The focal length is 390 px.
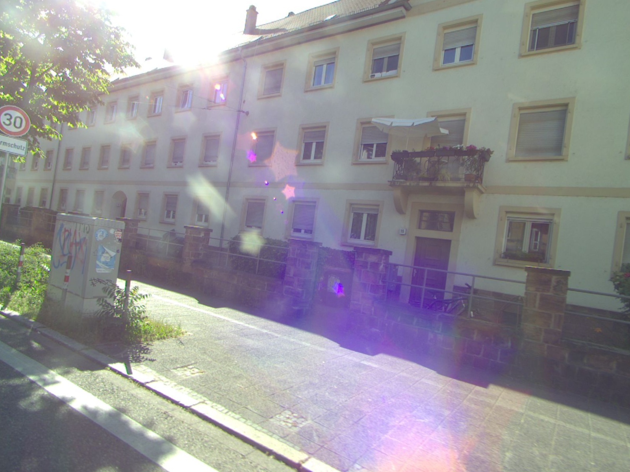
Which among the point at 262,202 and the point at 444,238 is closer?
the point at 444,238

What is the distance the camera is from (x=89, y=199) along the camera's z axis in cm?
2624

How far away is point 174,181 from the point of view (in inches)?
826

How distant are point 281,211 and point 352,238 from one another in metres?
3.45

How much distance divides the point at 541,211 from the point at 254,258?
26.7 ft

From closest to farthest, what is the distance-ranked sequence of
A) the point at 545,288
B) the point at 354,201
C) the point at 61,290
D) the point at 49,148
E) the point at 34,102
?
the point at 545,288
the point at 61,290
the point at 34,102
the point at 354,201
the point at 49,148

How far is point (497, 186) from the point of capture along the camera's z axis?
12.0 meters

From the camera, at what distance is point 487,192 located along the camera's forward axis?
1210 cm

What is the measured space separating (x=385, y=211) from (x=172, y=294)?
794 cm

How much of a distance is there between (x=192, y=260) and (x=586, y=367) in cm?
859

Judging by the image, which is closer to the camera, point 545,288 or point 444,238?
point 545,288

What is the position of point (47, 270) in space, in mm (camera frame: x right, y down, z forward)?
(-4667, 585, 6537)

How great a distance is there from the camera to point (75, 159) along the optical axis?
28.1 meters

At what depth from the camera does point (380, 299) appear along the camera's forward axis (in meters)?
7.42

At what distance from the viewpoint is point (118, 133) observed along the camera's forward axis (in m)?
24.9

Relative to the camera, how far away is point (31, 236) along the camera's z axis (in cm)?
1642

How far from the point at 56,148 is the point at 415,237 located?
30.0m

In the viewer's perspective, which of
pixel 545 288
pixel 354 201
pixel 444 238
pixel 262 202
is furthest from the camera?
pixel 262 202

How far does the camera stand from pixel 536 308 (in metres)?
5.88

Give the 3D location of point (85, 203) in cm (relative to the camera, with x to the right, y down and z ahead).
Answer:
(-1605, -221, 2651)

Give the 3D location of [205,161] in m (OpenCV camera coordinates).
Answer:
(-5.69, -3.74, 20.02)

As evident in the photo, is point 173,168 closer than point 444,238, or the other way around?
point 444,238

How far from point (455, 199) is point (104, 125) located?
23969 mm
